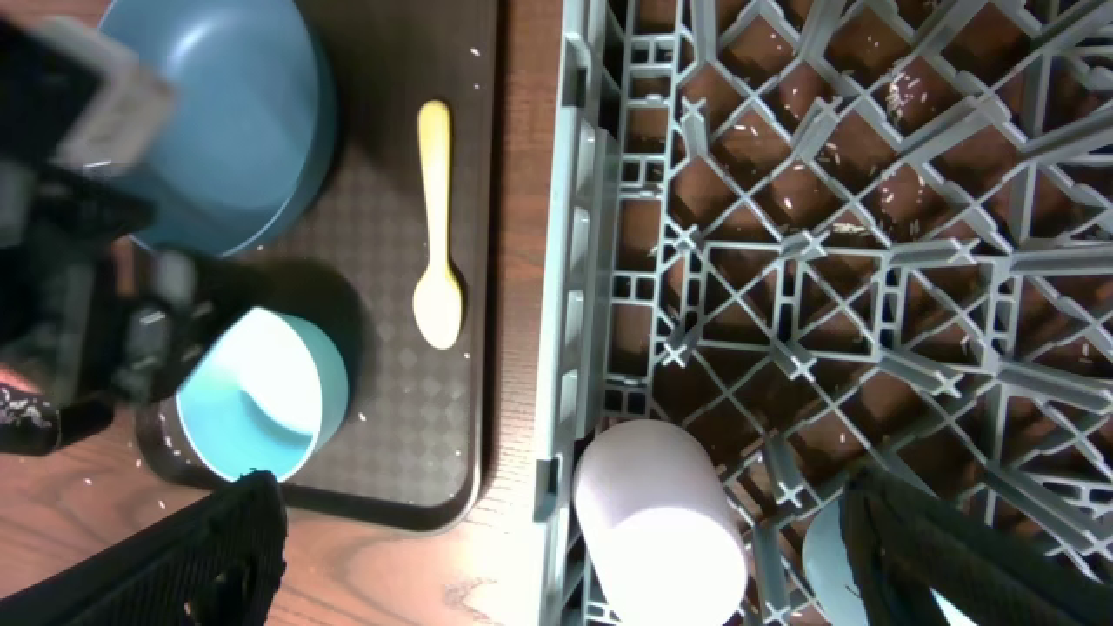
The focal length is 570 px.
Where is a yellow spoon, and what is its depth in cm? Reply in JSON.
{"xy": [439, 301], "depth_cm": 37.0}
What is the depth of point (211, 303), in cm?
23.7
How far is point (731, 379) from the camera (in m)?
0.32
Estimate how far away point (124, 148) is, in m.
0.21
